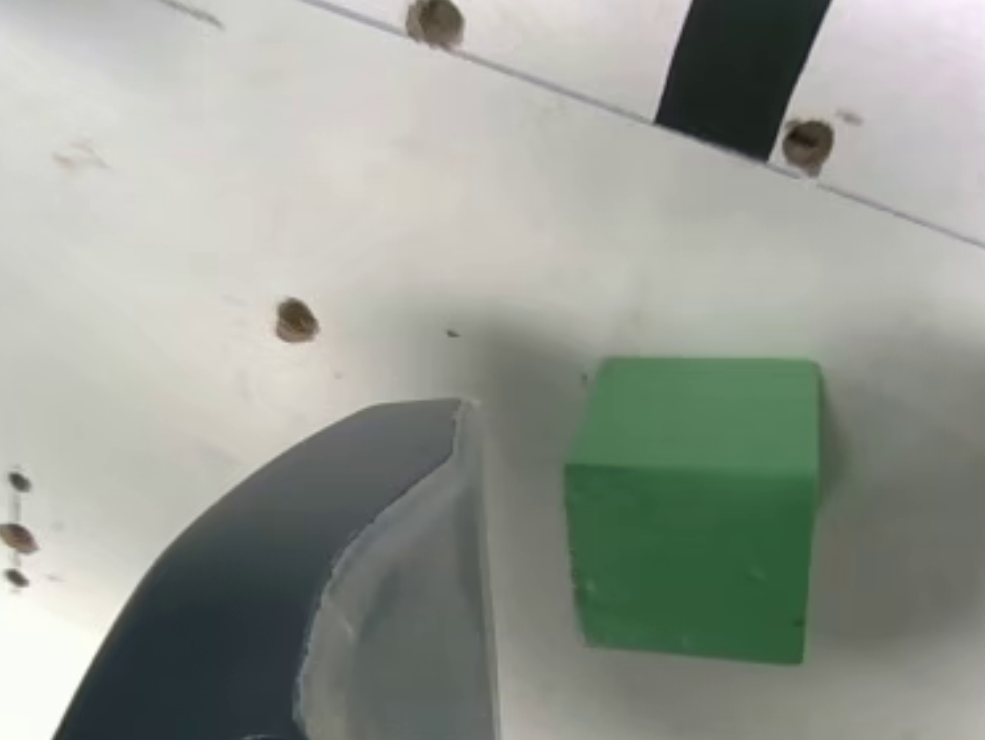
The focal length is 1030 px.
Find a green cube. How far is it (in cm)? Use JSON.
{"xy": [696, 512], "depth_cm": 16.5}
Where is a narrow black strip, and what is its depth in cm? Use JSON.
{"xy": [762, 6], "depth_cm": 15.6}
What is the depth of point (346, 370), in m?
0.216
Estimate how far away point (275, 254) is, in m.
0.205
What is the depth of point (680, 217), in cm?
17.9
